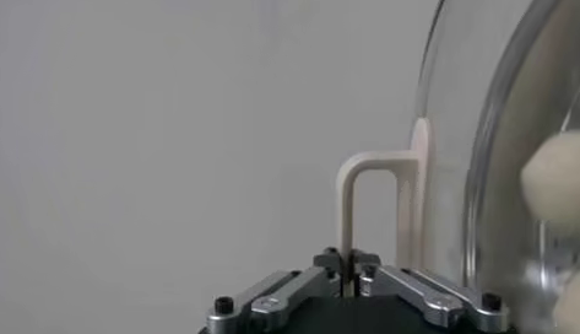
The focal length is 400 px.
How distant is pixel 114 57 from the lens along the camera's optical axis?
1.792 ft

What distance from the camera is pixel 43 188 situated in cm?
57.4

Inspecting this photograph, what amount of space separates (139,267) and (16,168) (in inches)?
8.27

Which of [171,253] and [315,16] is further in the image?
[171,253]

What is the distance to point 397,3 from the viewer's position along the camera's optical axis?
1.646 ft

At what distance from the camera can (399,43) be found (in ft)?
1.67

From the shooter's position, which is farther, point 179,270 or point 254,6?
point 179,270

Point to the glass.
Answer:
(504, 119)

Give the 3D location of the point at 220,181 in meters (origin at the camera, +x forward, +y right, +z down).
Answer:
(0.557, -0.094, 0.019)

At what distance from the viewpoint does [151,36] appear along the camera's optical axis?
1.767 ft

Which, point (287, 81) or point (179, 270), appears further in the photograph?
point (179, 270)

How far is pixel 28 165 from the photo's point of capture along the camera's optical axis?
572 millimetres

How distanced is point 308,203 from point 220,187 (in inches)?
4.80

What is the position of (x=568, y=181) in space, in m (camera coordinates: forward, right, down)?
(0.267, 0.196, 0.010)

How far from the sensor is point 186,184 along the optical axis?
561 millimetres

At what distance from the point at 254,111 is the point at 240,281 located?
237mm

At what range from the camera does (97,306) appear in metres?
0.59

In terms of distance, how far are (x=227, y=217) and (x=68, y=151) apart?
0.759 ft
